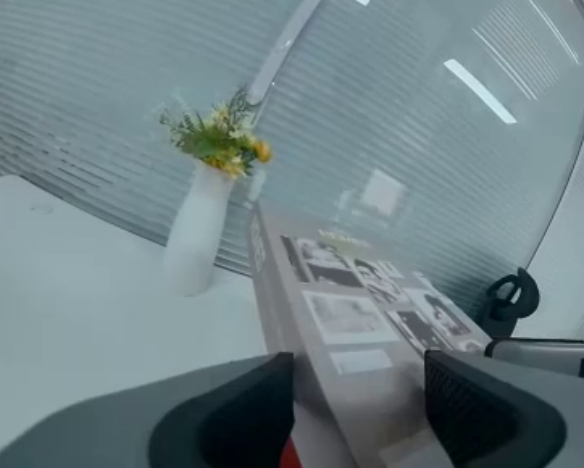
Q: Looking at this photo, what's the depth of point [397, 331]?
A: 4.1 inches
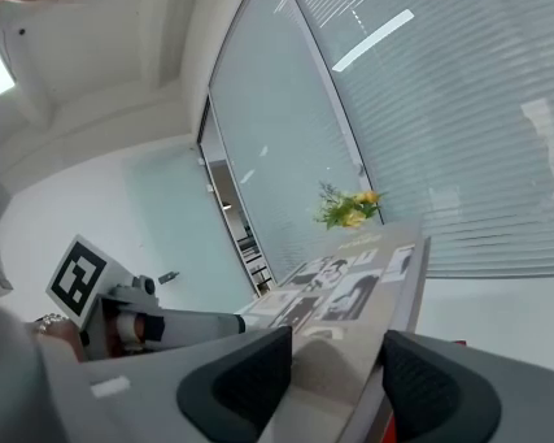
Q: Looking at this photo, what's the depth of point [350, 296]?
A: 4.4 inches
